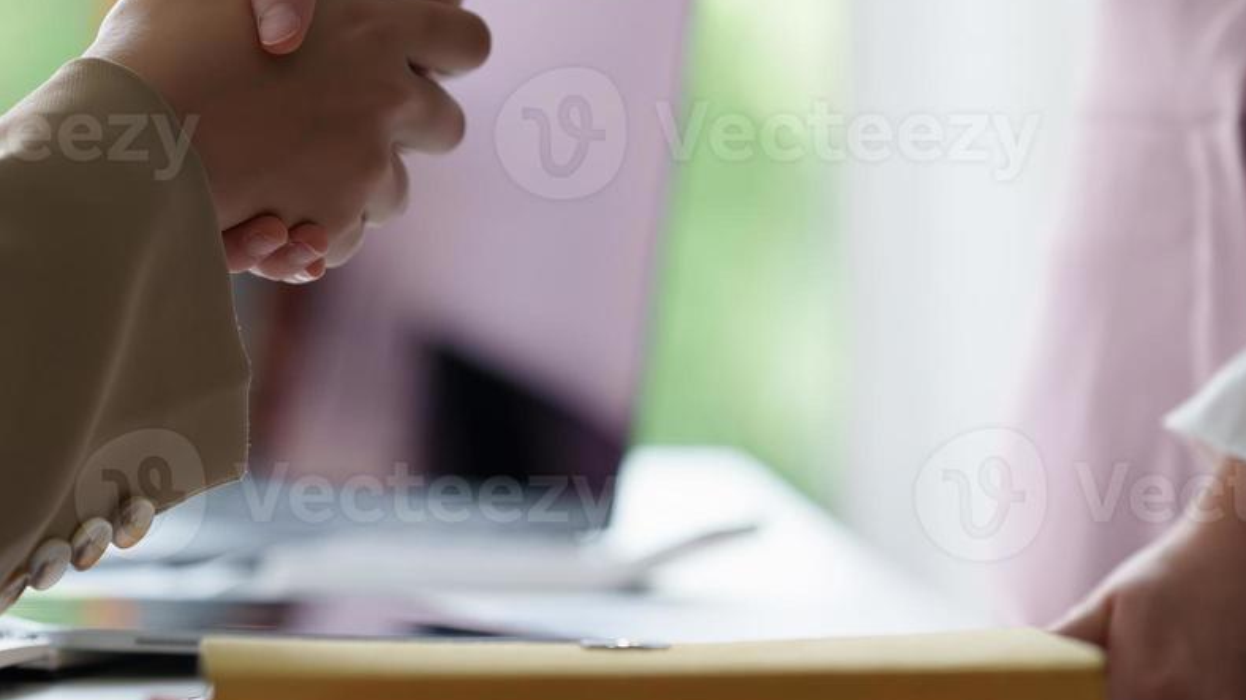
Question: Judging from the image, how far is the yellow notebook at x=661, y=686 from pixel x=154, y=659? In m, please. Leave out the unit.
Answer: 0.262

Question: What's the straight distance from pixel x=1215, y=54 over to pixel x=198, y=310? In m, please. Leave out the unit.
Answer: 0.489

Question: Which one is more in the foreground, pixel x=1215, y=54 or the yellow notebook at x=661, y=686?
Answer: yellow notebook at x=661, y=686

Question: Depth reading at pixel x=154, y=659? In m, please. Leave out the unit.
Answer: 1.042

